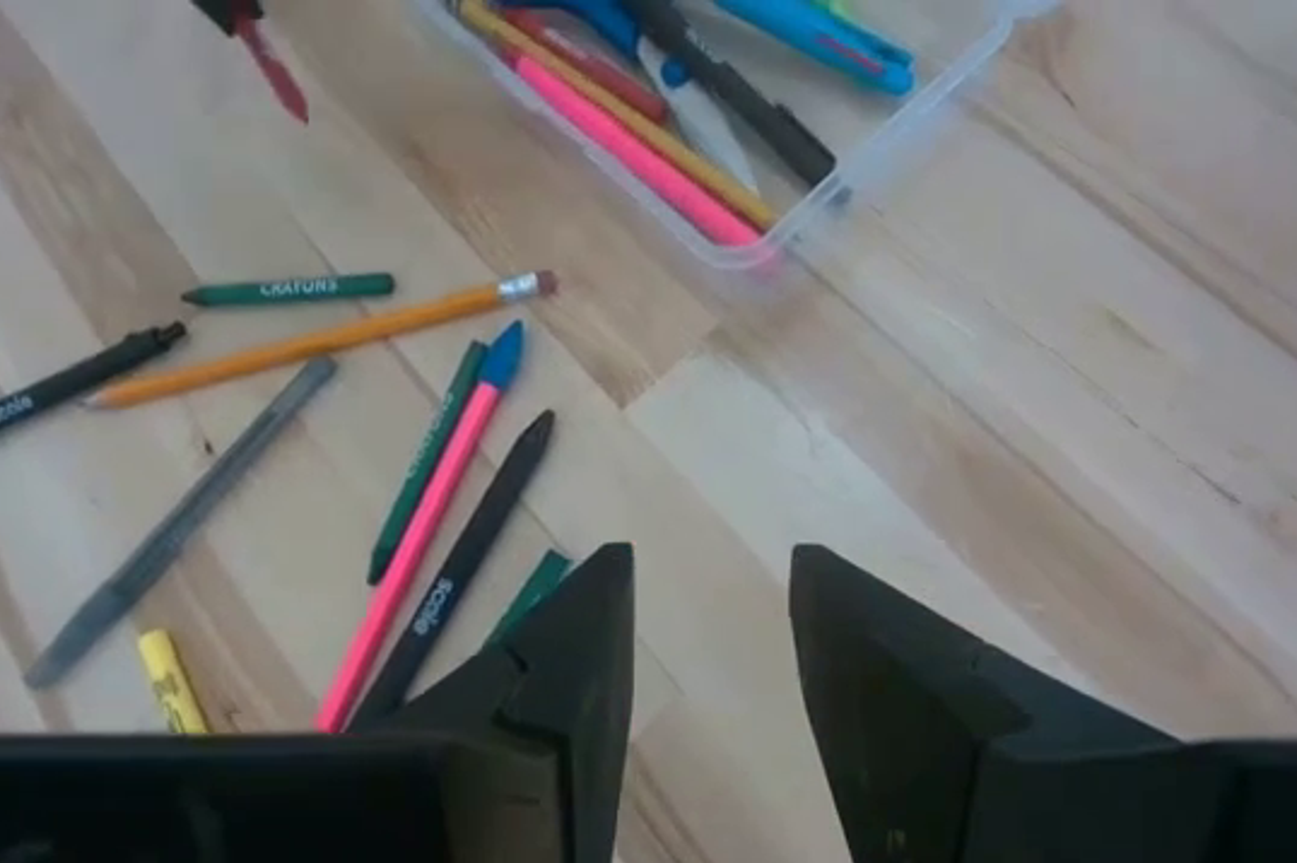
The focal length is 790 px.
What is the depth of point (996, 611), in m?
0.225
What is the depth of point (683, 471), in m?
0.252
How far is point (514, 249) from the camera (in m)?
0.284
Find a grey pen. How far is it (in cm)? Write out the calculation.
Location: (150, 558)
Edge pixels: (33, 685), (334, 362)
Span in pixels = sqrt((334 - 33)^2 + (685 - 362)^2) = 442 px
True span ≈ 15.4 cm
Depth = focal length * true span / span in pixels = 790 * 15.4 / 442 = 27.5 cm
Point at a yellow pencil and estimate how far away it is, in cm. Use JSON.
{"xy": [157, 649], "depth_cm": 26.1}
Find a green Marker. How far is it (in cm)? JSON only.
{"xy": [329, 288], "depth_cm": 29.1}
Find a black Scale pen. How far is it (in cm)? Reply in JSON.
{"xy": [145, 345], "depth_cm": 29.8}
